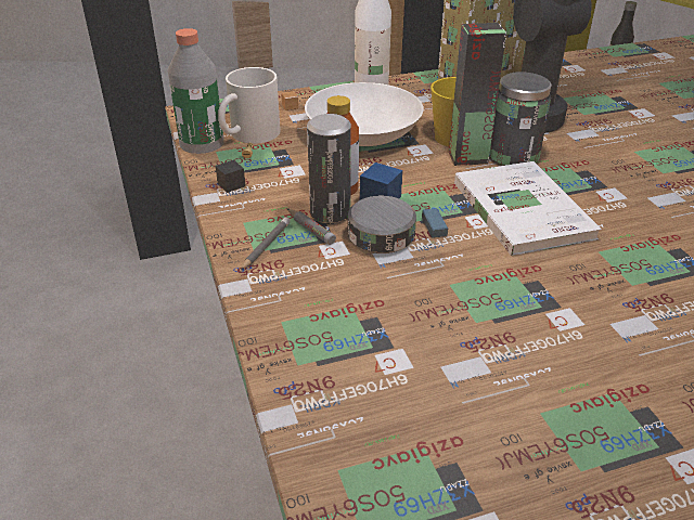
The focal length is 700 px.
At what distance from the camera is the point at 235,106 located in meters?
1.051

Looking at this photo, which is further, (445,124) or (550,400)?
(445,124)

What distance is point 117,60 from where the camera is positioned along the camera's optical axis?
6.409 ft

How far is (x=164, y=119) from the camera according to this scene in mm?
2098

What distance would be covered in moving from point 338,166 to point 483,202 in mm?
203

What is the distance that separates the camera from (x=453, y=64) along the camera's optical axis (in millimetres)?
1124

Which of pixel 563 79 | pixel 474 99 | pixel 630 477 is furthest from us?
pixel 563 79

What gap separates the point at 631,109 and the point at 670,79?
0.168 m

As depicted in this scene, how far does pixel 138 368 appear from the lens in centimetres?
196.6

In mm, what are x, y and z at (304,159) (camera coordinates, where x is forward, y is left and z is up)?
(1041, 64, 149)

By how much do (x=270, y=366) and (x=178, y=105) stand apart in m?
0.482

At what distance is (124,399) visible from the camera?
6.160ft

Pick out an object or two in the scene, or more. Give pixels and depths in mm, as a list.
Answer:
- can [382, 224]: 845 mm
- pen [266, 243]: 860 mm
- book [526, 208]: 906 mm
- bottle [194, 95]: 999 mm

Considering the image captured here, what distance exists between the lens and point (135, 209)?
7.355 ft

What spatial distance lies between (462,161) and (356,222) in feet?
0.836

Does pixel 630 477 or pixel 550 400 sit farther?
pixel 550 400

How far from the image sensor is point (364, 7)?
3.707 ft

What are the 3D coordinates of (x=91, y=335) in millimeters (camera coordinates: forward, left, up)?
(2073, 756, -223)
